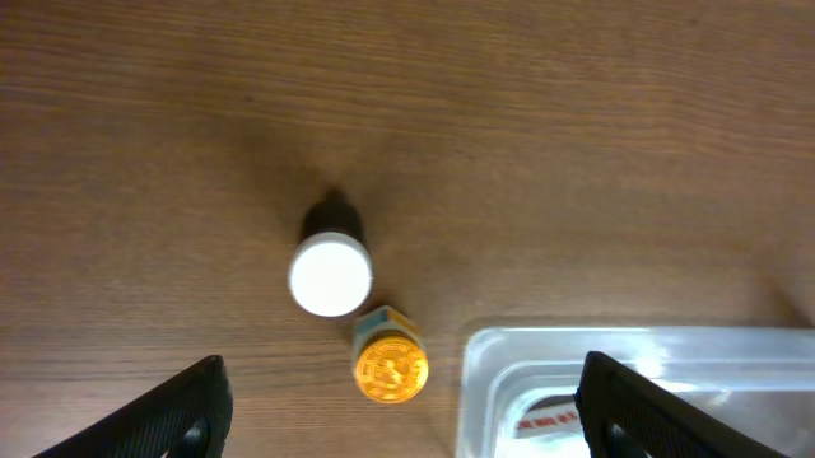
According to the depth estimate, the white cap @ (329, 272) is 157 millimetres from the camera.
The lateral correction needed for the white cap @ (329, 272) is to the left.
